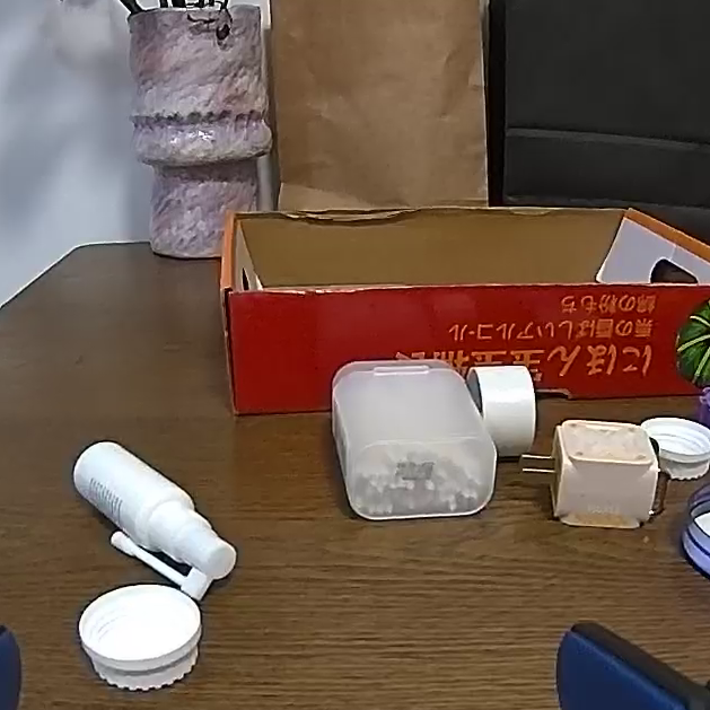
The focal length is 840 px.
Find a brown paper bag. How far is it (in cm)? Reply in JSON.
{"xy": [375, 64], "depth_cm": 75.7}
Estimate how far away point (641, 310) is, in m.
0.448
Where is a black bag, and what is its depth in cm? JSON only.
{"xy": [625, 40], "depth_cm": 67.8}
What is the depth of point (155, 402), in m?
0.487
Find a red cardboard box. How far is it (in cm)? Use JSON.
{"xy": [607, 304], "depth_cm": 44.5}
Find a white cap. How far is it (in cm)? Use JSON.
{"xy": [142, 630], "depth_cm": 27.4}
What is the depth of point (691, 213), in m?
0.731
